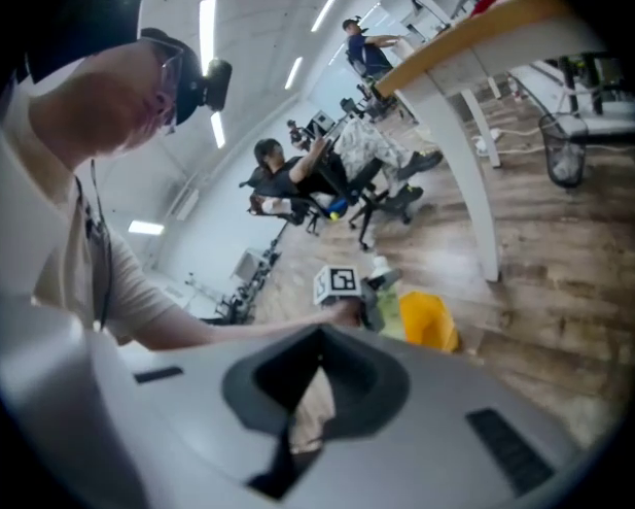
(1) Seen from the camera, which is farther off, point [315, 117] or point [286, 226]?
Solution: point [286, 226]
(2) Point [390, 169] — depth, in feet? A rough figure will do. Just the number.
Solution: 3
(3) Tell me the distance from the viewpoint to point [178, 268]. (in feet) A rough figure will do. Just the number.
Solution: 12
